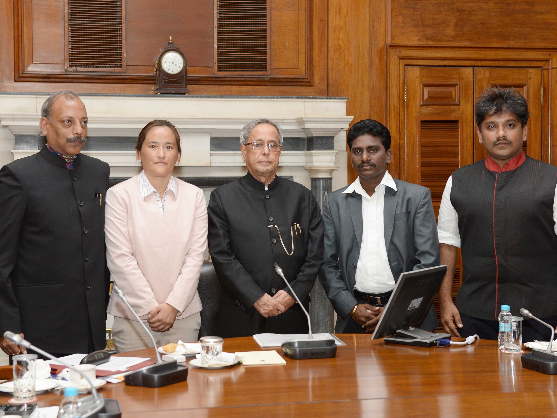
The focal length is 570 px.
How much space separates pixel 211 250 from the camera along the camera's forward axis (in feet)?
8.84

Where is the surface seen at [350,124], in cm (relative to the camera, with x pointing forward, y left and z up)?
(421, -53, 62)

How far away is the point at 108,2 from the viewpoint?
3.99 metres

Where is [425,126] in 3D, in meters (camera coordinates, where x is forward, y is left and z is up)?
(4.37, -1.13, 0.63)

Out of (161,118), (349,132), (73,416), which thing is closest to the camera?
(73,416)

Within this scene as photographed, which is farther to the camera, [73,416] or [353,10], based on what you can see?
[353,10]

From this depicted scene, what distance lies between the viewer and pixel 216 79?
13.6 feet

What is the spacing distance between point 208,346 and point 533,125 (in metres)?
3.55

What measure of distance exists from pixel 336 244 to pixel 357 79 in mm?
1820

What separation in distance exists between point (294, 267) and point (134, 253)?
2.44ft

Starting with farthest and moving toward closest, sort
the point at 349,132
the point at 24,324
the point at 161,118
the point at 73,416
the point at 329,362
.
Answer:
the point at 161,118, the point at 349,132, the point at 24,324, the point at 329,362, the point at 73,416

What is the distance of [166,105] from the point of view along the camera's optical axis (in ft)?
12.5

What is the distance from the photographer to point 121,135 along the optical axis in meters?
3.79

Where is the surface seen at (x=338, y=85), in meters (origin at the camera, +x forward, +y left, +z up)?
(4.24, -0.44, 0.92)

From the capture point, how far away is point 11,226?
2366 mm

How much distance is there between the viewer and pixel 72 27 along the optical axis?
13.0 feet

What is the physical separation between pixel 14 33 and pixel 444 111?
123 inches

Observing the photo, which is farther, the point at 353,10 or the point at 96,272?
the point at 353,10

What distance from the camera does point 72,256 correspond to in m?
2.48

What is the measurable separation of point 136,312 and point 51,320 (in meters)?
0.35

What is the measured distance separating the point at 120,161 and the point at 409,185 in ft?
6.42

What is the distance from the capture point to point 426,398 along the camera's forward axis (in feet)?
5.22

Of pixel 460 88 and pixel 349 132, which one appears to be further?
pixel 460 88
